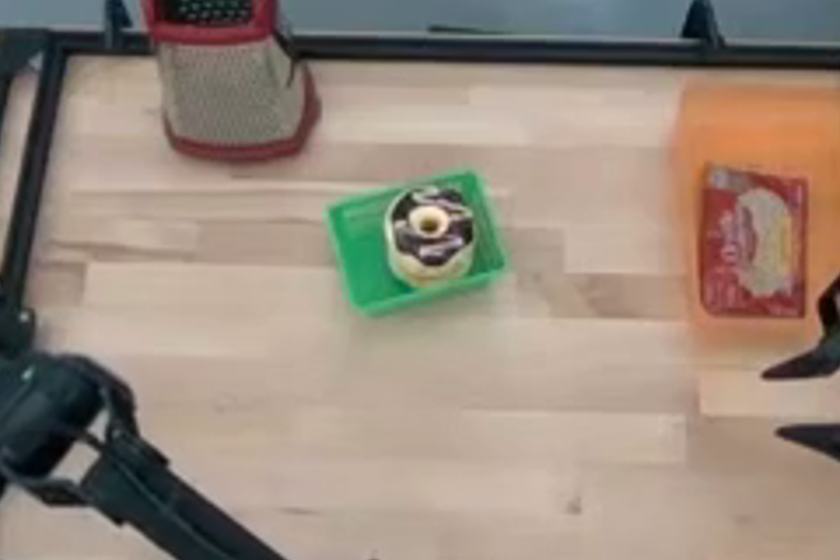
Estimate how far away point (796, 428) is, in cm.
81.4
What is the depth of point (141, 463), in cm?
67.7
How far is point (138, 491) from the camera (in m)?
0.676
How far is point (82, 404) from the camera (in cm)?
72.2
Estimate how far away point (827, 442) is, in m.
0.817
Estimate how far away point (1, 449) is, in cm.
69.9
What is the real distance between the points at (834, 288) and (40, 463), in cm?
59.8
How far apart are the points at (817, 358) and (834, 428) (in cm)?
5.5
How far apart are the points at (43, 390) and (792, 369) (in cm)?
53.4
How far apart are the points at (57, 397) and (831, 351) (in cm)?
55.4
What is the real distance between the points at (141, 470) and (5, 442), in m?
0.096
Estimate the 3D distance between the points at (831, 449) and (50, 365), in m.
0.559
